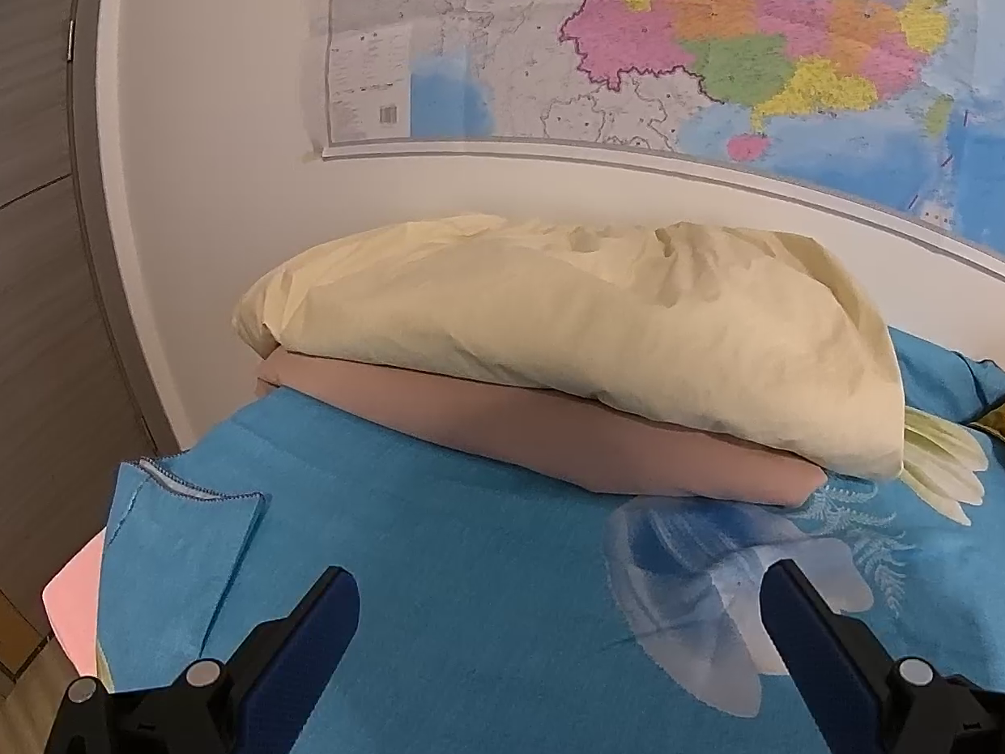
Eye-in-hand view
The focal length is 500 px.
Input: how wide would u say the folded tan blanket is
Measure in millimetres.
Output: 46 millimeters
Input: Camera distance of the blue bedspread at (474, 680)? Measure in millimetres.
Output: 189 millimeters
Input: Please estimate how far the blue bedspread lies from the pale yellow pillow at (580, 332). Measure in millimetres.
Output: 188 millimeters
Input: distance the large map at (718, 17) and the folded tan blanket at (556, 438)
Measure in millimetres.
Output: 379 millimeters
